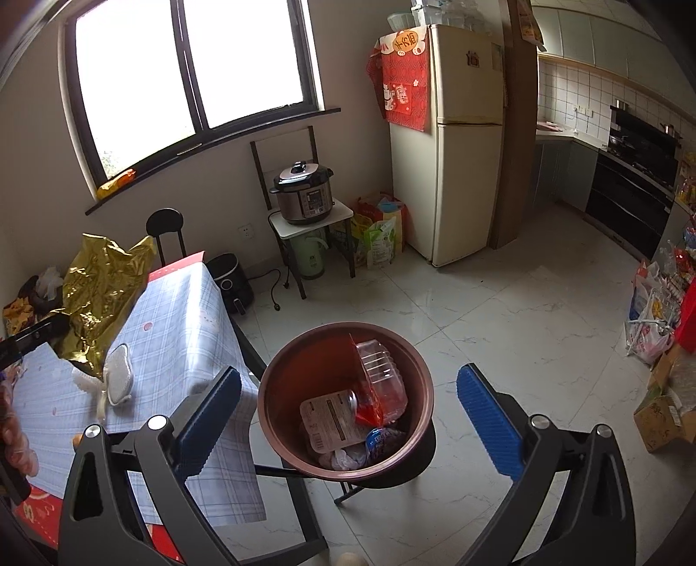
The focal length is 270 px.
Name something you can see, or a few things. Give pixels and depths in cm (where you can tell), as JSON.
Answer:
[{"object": "flat packet", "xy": [331, 418], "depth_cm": 43.6}, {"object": "bin", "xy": [279, 383], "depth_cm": 40.7}, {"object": "clear plastic box", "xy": [383, 375]}, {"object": "wrapper", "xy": [100, 292]}, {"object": "orange", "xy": [77, 440]}, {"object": "rice cooker", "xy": [305, 194], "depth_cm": 114.8}]

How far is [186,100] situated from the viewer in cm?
99.1

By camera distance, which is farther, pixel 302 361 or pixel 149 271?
pixel 302 361

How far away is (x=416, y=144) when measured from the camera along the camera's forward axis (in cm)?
120.6

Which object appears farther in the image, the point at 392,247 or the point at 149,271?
the point at 392,247

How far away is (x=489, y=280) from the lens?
56.77 inches

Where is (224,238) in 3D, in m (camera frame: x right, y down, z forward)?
(-0.735, -0.307, 1.484)

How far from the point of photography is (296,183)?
43.73 inches

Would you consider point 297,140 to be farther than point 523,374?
Yes

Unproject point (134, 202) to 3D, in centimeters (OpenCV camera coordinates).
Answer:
(-114.9, -47.3, 105.4)

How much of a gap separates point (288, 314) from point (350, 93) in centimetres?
133.4

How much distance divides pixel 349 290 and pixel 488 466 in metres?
1.149

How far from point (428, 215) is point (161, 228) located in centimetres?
136.2

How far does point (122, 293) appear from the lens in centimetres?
17.0

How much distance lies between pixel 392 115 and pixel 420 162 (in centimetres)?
32.9

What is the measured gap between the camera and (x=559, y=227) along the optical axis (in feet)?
5.811

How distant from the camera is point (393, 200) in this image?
5.364 feet

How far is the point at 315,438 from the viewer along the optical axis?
413 millimetres
